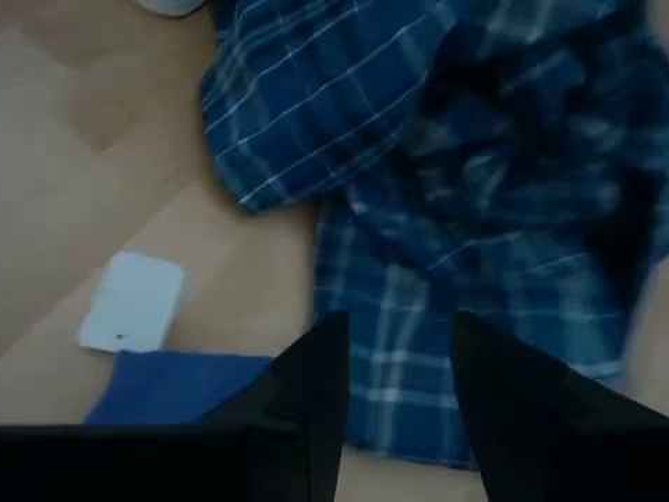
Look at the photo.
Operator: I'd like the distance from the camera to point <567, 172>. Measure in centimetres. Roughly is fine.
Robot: approx. 27 cm
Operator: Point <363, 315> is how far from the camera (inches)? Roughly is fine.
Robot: approx. 9 in
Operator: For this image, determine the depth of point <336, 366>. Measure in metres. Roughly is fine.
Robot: approx. 0.08 m
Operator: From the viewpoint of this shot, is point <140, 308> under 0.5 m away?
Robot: yes
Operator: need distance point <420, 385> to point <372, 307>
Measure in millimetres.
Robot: approx. 46 mm
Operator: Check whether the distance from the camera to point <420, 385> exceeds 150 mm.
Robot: yes
